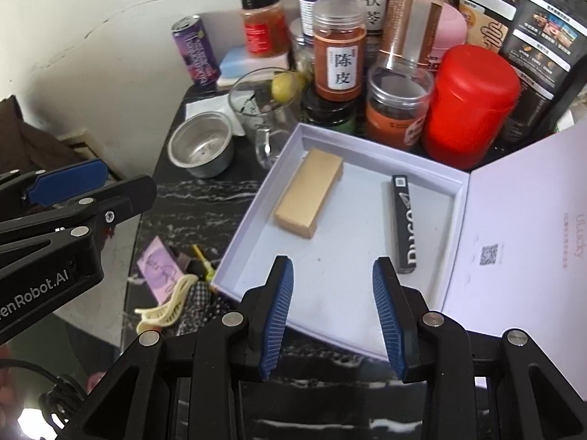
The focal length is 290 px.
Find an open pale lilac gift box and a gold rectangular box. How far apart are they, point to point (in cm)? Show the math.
Open pale lilac gift box: pixel (338, 289), depth ≈ 30.6 cm
Gold rectangular box: pixel (309, 192), depth ≈ 32.5 cm
Offset in the image plane ≈ 11.3 cm
Depth offset = 32.5 - 30.6 = 1.9 cm
Distance = sqrt(offset in the image plane^2 + depth offset^2) = sqrt(11.3^2 + 1.9^2) = 11.5 cm
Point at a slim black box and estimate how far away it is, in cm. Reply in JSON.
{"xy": [403, 223], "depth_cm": 31.5}
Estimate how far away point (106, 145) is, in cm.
67.2
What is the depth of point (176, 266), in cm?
29.3
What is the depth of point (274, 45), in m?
0.398
